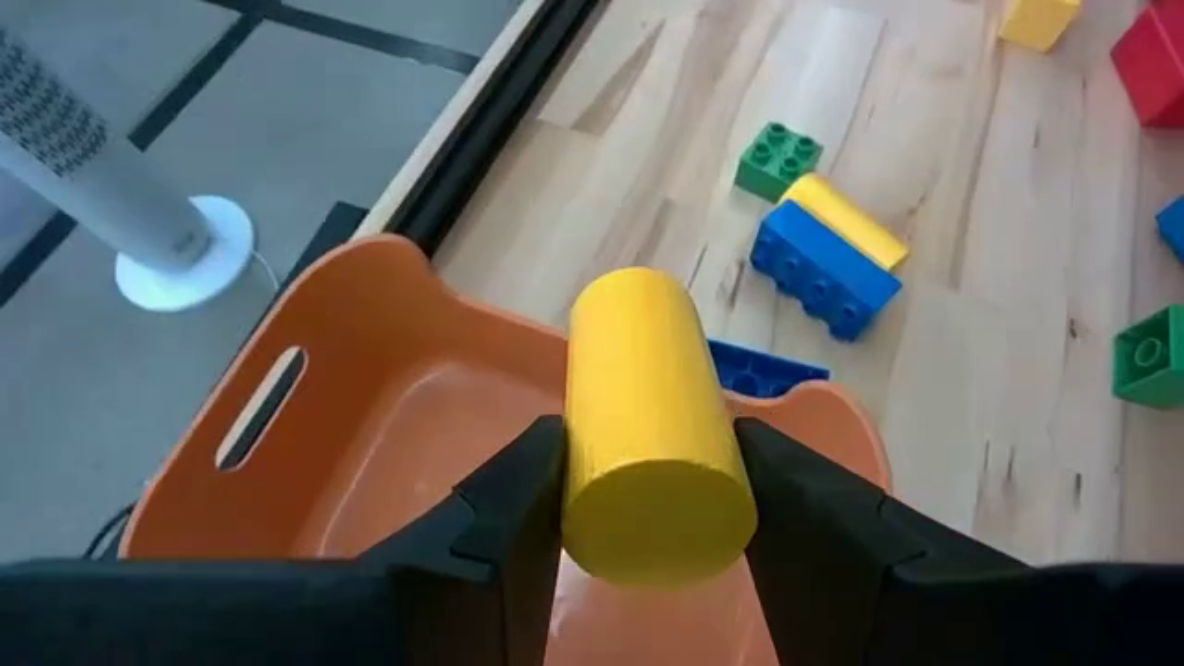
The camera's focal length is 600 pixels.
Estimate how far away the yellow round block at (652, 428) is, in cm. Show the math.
Real span ~ 2.6 cm
Edges: (567, 428), (733, 428)
Span in pixels = 733 - 567 = 166 px
Depth = focal length * real span / span in pixels = 600 * 2.6 / 166 = 9.4 cm
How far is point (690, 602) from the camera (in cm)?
22.9
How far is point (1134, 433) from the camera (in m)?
0.255
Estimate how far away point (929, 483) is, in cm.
24.8
